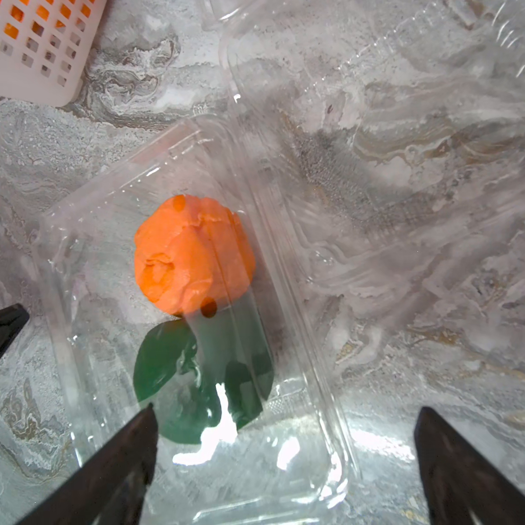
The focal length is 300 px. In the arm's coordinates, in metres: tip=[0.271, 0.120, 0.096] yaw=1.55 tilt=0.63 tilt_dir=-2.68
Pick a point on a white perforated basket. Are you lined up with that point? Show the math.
White perforated basket: pixel (8, 48)
Going straight down, the gripper lands at: (328, 360)
Error right in the image: about -0.199 m
Error up in the image: about 0.186 m
Image right, in the arm's axes = (cos(yaw), sin(yaw)) = (cos(1.55), sin(1.55)) = (0.021, 1.000)
Image up, in the arm's axes = (-sin(yaw), cos(yaw)) = (-1.000, 0.021)
Move = error right * image right + error up * image up = -0.199 * (0.021, 1.000) + 0.186 * (-1.000, 0.021) = (-0.190, -0.195) m
Goal = tip + move = (0.271, 0.120) + (-0.190, -0.195) = (0.081, -0.075) m
Distance to move = sqrt((-0.190)^2 + (-0.195)^2) = 0.272 m
Lined up (within 0.02 m)? 0.272 >= 0.02, so no
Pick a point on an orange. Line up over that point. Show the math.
Orange: pixel (195, 257)
Going straight down, the gripper lands at: (328, 360)
Error right in the image: about -0.054 m
Error up in the image: about 0.054 m
Image right, in the arm's axes = (cos(yaw), sin(yaw)) = (cos(1.55), sin(1.55)) = (0.021, 1.000)
Image up, in the arm's axes = (-sin(yaw), cos(yaw)) = (-1.000, 0.021)
Move = error right * image right + error up * image up = -0.054 * (0.021, 1.000) + 0.054 * (-1.000, 0.021) = (-0.055, -0.053) m
Goal = tip + move = (0.271, 0.120) + (-0.055, -0.053) = (0.216, 0.067) m
Distance to move = sqrt((-0.055)^2 + (-0.053)^2) = 0.076 m
Lined up before the move (within 0.02 m)? 0.076 >= 0.02, so no
